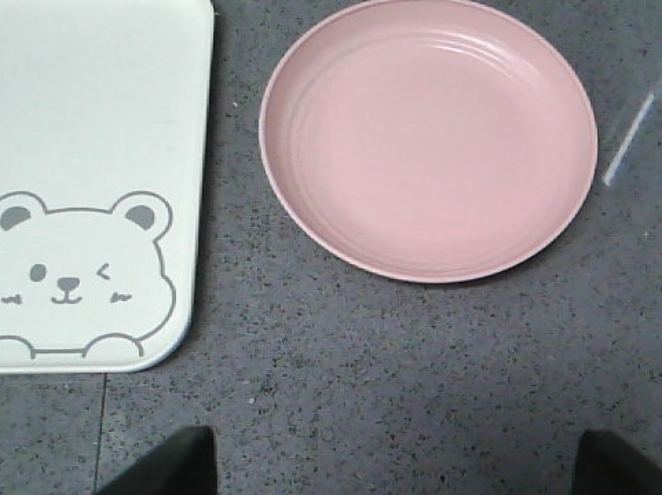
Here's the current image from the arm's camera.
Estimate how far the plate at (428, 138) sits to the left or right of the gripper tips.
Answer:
Right: 2.0cm.
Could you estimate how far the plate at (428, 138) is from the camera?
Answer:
42.1cm.
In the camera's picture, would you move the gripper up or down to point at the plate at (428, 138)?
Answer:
Up.
